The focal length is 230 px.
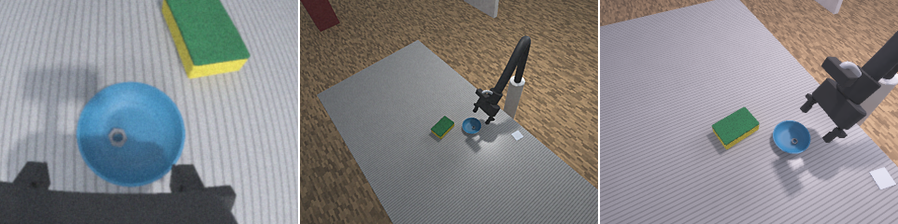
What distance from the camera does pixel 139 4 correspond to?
0.294 meters

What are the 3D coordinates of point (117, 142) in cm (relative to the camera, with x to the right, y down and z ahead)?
(-2.9, 2.9, 21.4)

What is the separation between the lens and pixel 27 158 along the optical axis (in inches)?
8.32

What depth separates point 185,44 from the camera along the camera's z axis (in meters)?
0.240

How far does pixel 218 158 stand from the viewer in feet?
0.752

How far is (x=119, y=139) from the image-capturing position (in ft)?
0.734

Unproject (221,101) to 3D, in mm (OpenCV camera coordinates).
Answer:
(84, -11, 252)

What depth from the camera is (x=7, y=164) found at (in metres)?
0.206

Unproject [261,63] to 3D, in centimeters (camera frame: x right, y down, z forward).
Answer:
(15.3, -6.5, 27.7)

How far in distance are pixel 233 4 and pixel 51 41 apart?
277mm

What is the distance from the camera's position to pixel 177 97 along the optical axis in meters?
0.249

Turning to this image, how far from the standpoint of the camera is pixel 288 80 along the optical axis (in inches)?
10.74

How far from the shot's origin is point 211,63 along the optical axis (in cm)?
23.1
